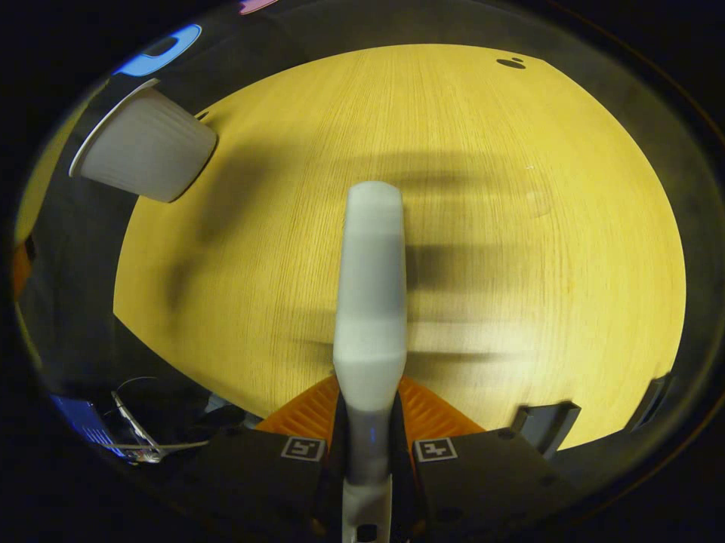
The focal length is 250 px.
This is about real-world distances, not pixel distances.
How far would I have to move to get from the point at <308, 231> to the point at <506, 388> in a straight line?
22.5 cm

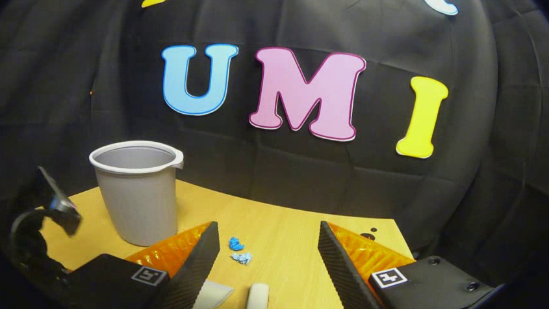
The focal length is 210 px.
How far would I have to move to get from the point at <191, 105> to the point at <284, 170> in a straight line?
40.2 cm

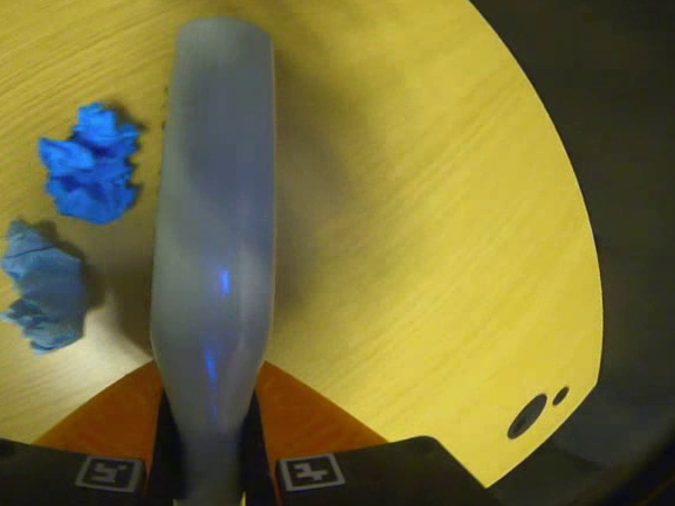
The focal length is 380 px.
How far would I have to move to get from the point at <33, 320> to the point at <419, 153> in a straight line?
18.8 cm

